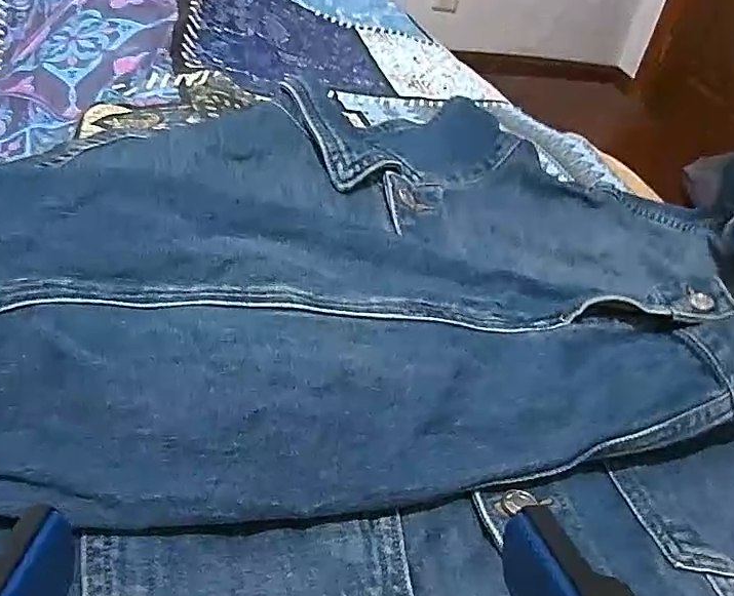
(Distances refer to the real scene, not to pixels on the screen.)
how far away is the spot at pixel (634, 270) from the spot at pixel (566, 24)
It comes to 74.3 in.
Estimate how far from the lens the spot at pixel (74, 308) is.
Approximately 9.6 in.
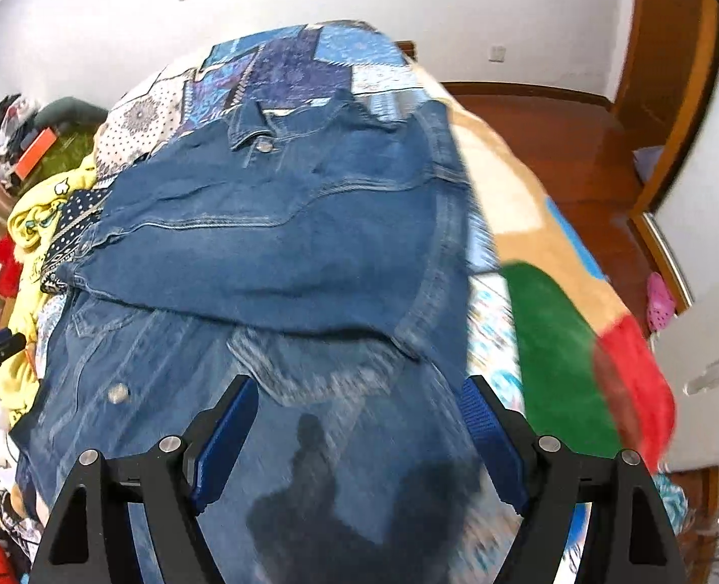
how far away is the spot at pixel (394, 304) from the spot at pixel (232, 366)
It comes to 4.3 in.
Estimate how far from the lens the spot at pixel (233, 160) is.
Approximately 12.7 in.
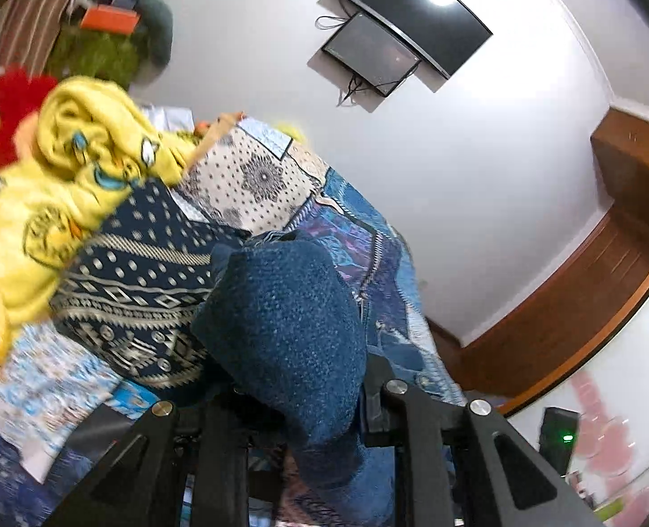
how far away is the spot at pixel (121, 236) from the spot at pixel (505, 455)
It comes to 13.0 in.
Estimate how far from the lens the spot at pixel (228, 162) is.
Approximately 17.5 in.
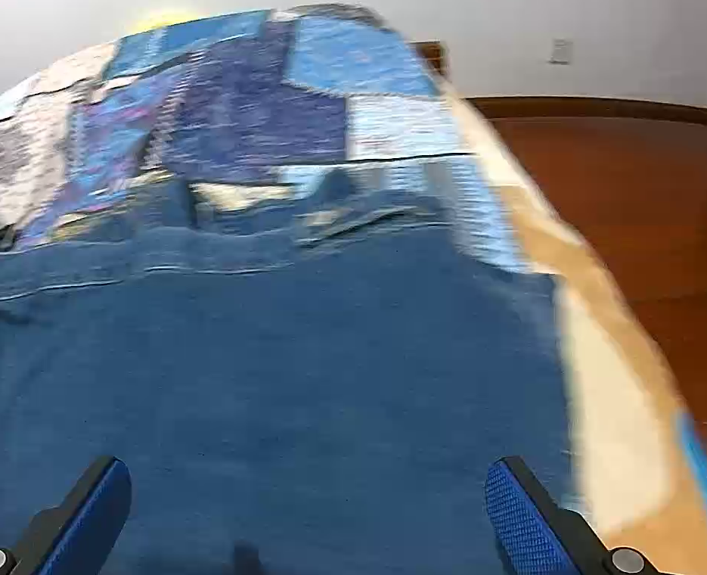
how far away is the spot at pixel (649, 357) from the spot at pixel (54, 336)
It comes to 15.7 in.
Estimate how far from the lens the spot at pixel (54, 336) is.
Approximately 10.4 in.
